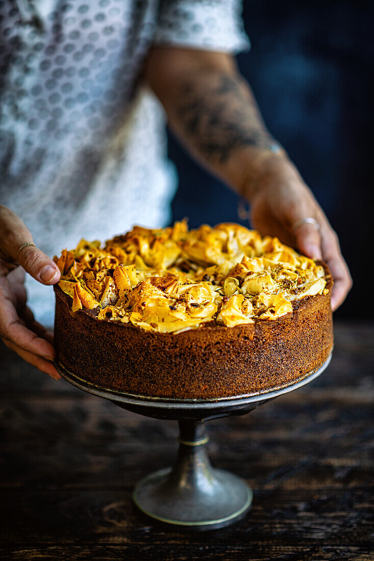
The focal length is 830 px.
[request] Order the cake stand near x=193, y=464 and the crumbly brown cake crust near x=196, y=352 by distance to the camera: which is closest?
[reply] The crumbly brown cake crust, I think.
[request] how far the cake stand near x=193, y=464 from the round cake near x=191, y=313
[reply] About 20.6 cm, straight-line.
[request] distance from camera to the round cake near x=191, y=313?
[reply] 66.1 cm or so.
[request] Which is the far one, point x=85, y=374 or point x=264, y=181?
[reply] I'd go with point x=264, y=181.
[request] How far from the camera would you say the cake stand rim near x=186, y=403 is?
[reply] Its depth is about 66.0 cm.
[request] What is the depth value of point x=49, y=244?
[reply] Depth: 113.2 cm.
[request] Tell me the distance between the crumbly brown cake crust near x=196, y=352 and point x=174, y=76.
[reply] Roughly 53.5 cm in a straight line.
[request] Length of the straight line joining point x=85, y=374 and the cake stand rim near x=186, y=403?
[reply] It's about 9.1 cm.
